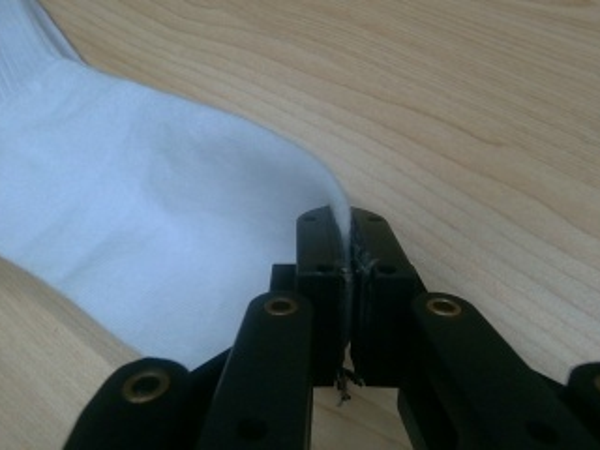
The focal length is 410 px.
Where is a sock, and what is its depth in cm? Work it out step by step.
Location: (120, 186)
Endpoints: (41, 276), (145, 87)
Span in pixels = √((145 − 41)² + (276 − 87)²) = 216 px
True span ≈ 9.1 cm
Depth = focal length × true span ÷ span in pixels = 410 × 9.1 ÷ 216 = 17.3 cm
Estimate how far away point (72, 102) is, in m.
0.187
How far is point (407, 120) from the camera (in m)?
0.176
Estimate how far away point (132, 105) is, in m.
0.181
